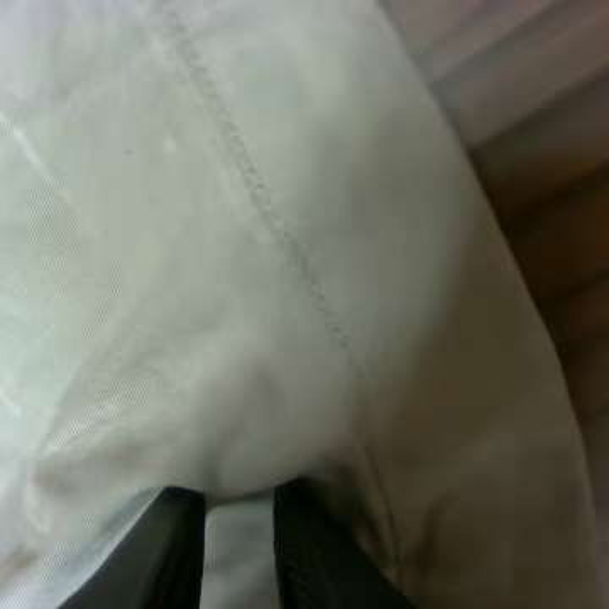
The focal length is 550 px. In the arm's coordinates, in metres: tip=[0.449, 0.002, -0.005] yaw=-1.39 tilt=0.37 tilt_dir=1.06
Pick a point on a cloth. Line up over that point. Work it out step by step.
Cloth: pixel (110, 269)
Spot straight below the gripper: (237, 503)
Offset right in the picture ≈ -0.024 m
Offset up in the picture ≈ 0.039 m
Picture right, in the arm's axes = (cos(yaw), sin(yaw)) = (cos(-1.39), sin(-1.39)) = (0.180, -0.984)
Picture up, in the arm's axes = (-sin(yaw), cos(yaw)) = (0.984, 0.180)
Move = offset right × picture right + offset up × picture up = -0.024 × (0.180, -0.984) + 0.039 × (0.984, 0.180) = (0.034, 0.031) m
Target = tip + move = (0.449, 0.002) + (0.034, 0.031) = (0.483, 0.033) m
Distance to move = √(0.034² + 0.031²) = 0.046 m
Lined up to begin with (within 0.02 m)? 0.046 ≥ 0.02, so no
